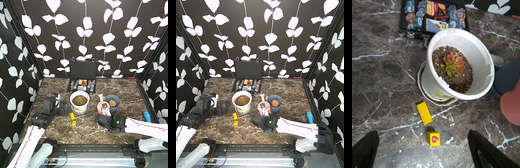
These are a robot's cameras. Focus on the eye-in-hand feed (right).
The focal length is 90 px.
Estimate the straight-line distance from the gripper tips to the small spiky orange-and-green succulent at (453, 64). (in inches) approx 7.4 in
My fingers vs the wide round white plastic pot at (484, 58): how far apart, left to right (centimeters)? It's 15.7 cm to the right.
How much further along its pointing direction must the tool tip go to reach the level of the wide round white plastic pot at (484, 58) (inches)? 7.0 in along the approach axis.
